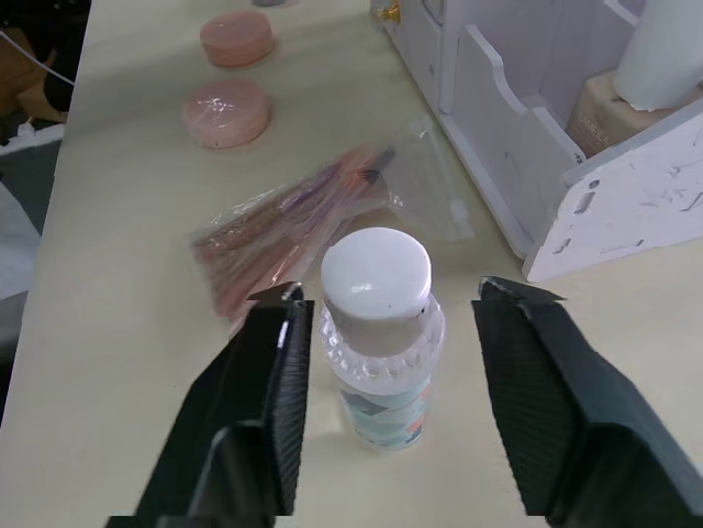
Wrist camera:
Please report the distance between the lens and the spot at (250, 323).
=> That's 3.0 inches.
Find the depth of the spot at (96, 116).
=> Its depth is about 12.0 inches.
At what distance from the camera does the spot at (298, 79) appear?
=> 12.1 inches, roughly.
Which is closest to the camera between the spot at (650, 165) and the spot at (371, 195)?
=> The spot at (650, 165) is nearer.
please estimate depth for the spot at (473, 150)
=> Roughly 8.7 inches.
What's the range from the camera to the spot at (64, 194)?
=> It's 10.3 inches away.
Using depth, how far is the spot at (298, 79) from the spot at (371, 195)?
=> It's about 5.2 inches.
